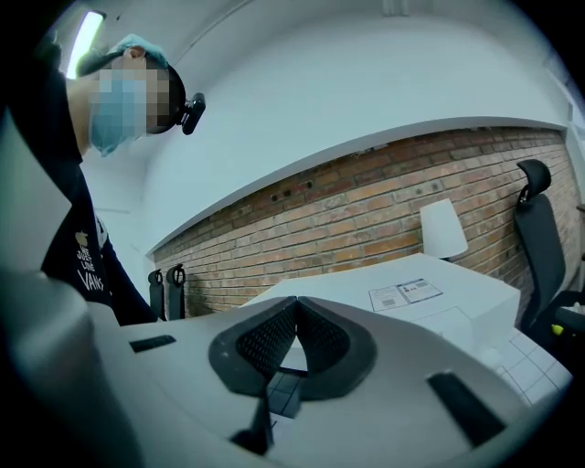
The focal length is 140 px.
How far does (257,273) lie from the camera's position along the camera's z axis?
73.8 cm

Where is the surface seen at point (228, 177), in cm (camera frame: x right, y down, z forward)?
(-34.3, -27.0, 65.8)

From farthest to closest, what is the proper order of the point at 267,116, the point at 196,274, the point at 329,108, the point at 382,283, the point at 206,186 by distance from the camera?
the point at 196,274, the point at 206,186, the point at 267,116, the point at 329,108, the point at 382,283

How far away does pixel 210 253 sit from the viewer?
911mm

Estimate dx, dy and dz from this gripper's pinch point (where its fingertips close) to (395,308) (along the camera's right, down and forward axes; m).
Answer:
(0.131, 0.044, 0.028)

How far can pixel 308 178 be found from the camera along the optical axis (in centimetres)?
63.6

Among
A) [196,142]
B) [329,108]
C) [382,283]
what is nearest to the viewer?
[382,283]

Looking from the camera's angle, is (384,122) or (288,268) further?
(288,268)

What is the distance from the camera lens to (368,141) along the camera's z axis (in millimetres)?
442

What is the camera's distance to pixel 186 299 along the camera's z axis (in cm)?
109.9

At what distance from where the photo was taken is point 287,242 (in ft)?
2.203

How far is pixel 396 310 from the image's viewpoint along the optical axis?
131mm

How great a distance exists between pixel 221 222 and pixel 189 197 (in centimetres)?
30.4

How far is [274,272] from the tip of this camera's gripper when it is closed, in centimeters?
62.0

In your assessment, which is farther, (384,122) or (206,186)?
(206,186)

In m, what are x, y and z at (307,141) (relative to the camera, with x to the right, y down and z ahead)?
(0.051, -0.350, 0.493)

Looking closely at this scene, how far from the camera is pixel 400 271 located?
23.7 centimetres

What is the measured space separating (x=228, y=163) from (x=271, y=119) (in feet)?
1.034

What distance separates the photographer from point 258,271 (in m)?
0.736

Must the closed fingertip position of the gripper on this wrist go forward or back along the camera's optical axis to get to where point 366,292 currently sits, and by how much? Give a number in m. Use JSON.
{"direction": "forward", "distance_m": 0.101}

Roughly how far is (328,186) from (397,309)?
0.553m

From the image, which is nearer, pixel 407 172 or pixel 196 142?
pixel 407 172

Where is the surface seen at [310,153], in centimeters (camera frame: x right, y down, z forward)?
(5.9, -29.2, 48.8)

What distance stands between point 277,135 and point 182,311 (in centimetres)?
123.5

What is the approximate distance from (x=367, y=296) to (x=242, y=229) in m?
0.737

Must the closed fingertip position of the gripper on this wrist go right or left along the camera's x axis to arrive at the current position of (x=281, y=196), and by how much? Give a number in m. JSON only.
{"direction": "left", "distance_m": 0.058}

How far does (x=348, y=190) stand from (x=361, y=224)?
15.5 centimetres
